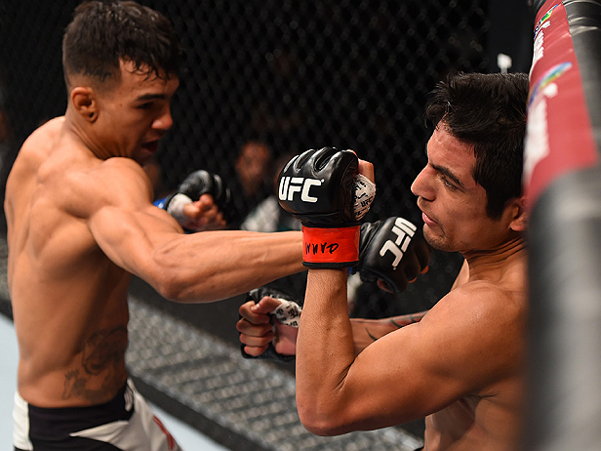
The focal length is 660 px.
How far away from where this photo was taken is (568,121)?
444 mm

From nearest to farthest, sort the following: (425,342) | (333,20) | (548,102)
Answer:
(548,102), (425,342), (333,20)

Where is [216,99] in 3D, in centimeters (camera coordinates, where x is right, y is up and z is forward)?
(-53, 79, 411)

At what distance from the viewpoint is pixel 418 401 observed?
35.4 inches

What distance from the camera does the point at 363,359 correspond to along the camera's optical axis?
36.7 inches

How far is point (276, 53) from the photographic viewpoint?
3707mm

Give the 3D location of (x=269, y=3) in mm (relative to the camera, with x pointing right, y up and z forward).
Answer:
(-168, 1209, 3575)

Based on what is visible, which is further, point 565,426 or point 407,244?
point 407,244

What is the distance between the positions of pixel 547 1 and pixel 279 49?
2875 millimetres

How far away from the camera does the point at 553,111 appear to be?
480 millimetres

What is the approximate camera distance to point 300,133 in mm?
3565

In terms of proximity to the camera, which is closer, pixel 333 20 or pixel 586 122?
pixel 586 122

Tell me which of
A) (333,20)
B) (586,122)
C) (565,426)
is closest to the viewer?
(565,426)

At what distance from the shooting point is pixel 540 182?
40 centimetres

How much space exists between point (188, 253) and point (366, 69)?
2413 mm

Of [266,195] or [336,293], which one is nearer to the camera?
[336,293]

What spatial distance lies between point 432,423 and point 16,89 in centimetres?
465

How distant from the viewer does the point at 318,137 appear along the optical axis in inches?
139

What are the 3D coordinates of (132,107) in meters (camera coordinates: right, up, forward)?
(-0.37, 0.26, 1.44)

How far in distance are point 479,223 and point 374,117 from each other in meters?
2.49

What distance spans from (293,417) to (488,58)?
1553mm

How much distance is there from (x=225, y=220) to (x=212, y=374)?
4.78ft

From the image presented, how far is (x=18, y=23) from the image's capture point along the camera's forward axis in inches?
187
